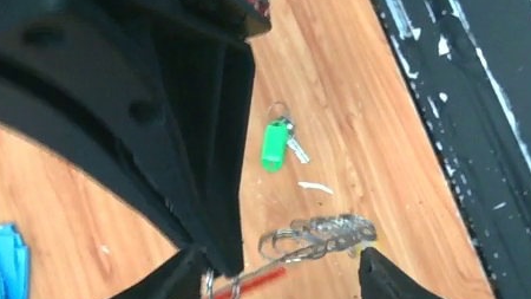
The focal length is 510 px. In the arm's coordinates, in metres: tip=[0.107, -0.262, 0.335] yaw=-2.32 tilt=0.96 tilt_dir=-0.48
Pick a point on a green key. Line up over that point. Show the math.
Green key: pixel (277, 131)
Spot straight below the gripper: (408, 224)
Error right in the image ≈ -0.122 m
Error up in the image ≈ 0.084 m
Image right, in the arm's axes = (cos(yaw), sin(yaw)) = (cos(-2.32), sin(-2.32)) = (-0.681, -0.732)
Image up, in the arm's axes = (-sin(yaw), cos(yaw)) = (0.732, -0.681)
Move = error right × image right + error up × image up = -0.122 × (-0.681, -0.732) + 0.084 × (0.732, -0.681) = (0.145, 0.032) m
New position = tip + move = (0.107, -0.262) + (0.145, 0.032) = (0.252, -0.230) m
Distance to move = √(0.145² + 0.032²) = 0.148 m
Lined up to begin with (within 0.02 m)? 0.148 ≥ 0.02, so no
